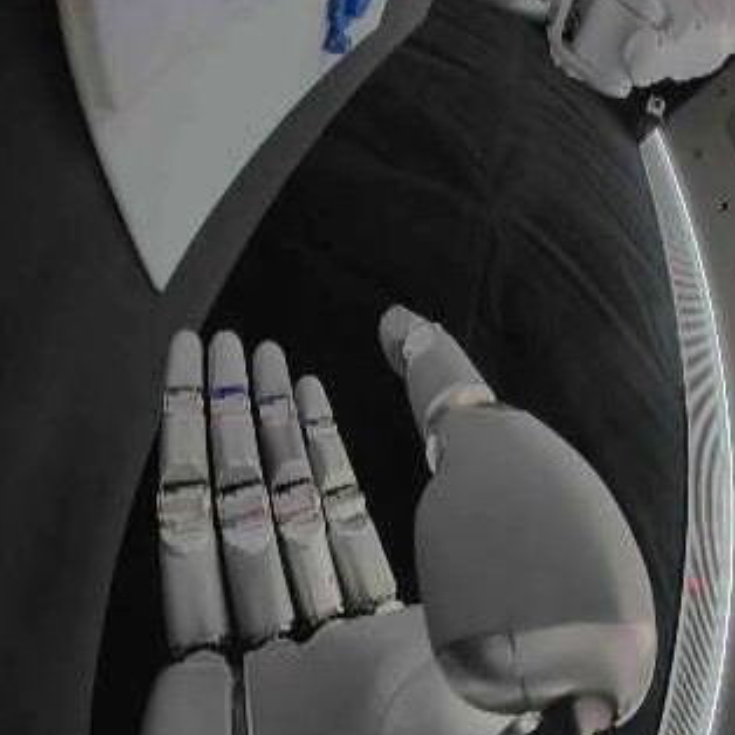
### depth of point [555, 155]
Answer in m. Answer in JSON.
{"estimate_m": 1.5}

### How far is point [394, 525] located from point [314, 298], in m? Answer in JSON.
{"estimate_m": 0.5}

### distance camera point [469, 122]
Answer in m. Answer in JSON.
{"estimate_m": 1.2}

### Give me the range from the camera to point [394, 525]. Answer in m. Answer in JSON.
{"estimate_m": 0.6}

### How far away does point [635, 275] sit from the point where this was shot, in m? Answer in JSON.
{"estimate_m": 1.5}

